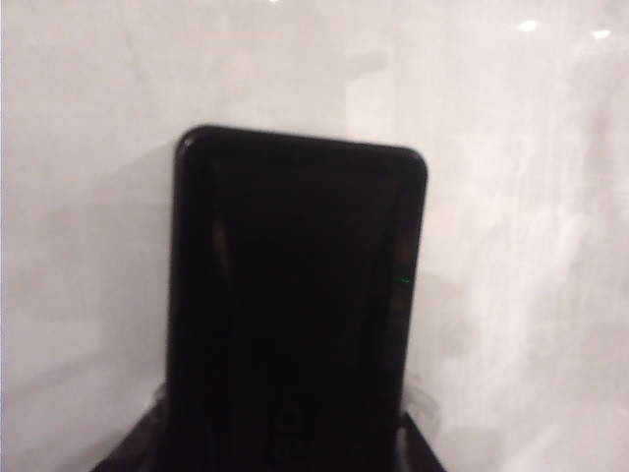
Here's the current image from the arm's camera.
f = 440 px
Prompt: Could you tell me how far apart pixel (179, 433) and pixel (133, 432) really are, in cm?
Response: About 0.9 centimetres

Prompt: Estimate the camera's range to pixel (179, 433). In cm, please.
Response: About 8.7 centimetres

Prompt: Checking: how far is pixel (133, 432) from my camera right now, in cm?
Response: About 8.2 centimetres

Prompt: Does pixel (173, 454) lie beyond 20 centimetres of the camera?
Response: No

